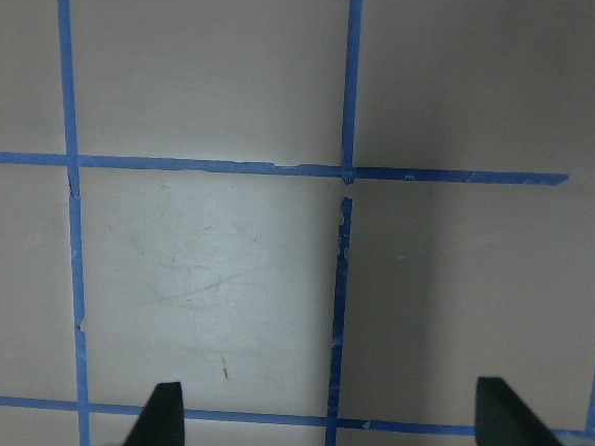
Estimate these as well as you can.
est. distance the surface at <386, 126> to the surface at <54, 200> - 298 millimetres
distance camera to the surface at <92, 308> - 443 millimetres
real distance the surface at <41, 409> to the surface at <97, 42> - 351 millimetres
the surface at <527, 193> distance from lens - 410 millimetres
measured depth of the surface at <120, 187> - 419 millimetres
